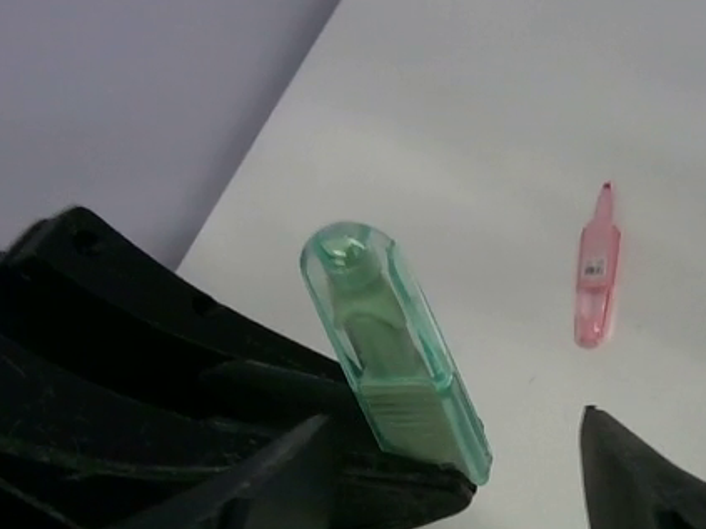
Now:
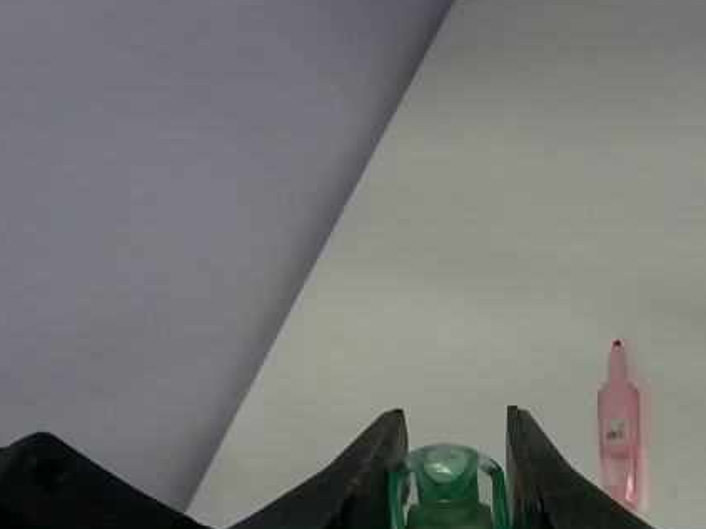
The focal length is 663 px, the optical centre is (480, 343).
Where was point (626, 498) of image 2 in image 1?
[594, 328]
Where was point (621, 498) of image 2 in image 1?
[589, 328]
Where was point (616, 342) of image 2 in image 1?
[606, 185]
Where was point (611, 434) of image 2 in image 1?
[589, 269]
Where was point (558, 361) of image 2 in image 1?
[546, 196]
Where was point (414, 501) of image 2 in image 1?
moved
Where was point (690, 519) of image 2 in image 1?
[649, 352]
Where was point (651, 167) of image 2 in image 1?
[667, 11]
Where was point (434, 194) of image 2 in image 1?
[437, 7]
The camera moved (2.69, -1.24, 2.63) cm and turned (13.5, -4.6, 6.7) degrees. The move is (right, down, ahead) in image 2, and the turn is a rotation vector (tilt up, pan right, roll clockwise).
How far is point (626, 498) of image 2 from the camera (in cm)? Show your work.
Match in image 1: (594, 328)
Lens distortion: small
Without the rotation = (594, 328) rotated by (-13.5, 4.6, -6.7) degrees = (659, 470)
Parallax in x = 659 - 626 = 33 px
Pixels from centre = 659 - 480 = 179 px
Depth = (focal length * move right - pixels from centre * move ahead) / parallax = (663 * 2.69 - 179 * 2.63) / 33 = (1783.47 - 470.77) / 33 = 1312.7 / 33 = 39.8 cm
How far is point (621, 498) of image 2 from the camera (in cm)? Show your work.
Match in image 1: (589, 328)
Lens distortion: small
Without the rotation = (589, 328) rotated by (-13.5, 4.6, -6.7) degrees = (654, 471)
Parallax in x = 654 - 621 = 33 px
Pixels from centre = 654 - 480 = 174 px
Depth = (focal length * move right - pixels from centre * move ahead) / parallax = (663 * 2.69 - 174 * 2.63) / 33 = (1783.47 - 457.62) / 33 = 1325.85 / 33 = 40.2 cm
